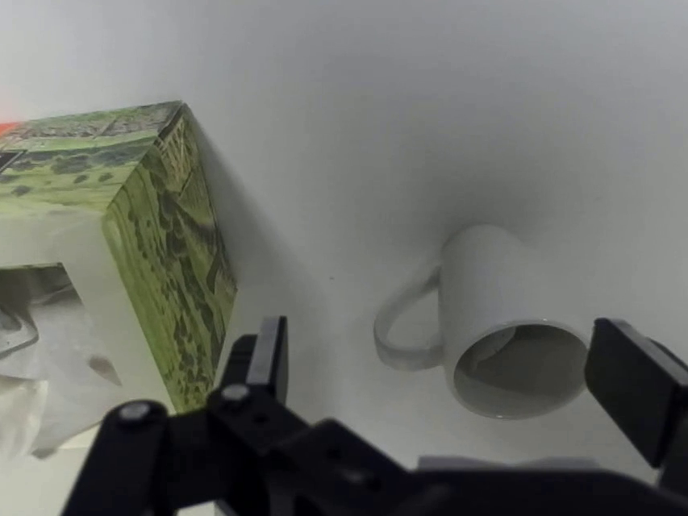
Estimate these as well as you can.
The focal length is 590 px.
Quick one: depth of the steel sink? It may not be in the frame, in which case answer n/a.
n/a

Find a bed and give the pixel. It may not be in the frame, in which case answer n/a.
n/a

How far away from the viewer does the surface at (315, 130) sit?
0.319 metres

Point to a white mug. It may not be in the frame, in which case answer n/a.
(487, 289)

